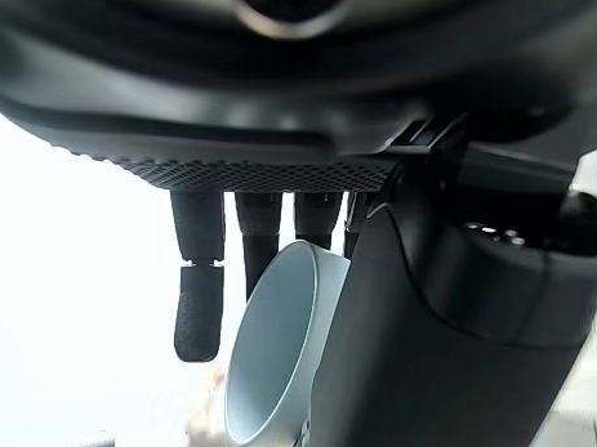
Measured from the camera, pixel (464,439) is 6.3 cm away.
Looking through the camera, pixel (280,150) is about 6.3 cm away.
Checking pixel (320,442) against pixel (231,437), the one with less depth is pixel (320,442).
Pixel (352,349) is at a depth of 6.7 cm.
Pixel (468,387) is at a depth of 5.9 cm.
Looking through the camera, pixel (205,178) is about 9.8 cm away.
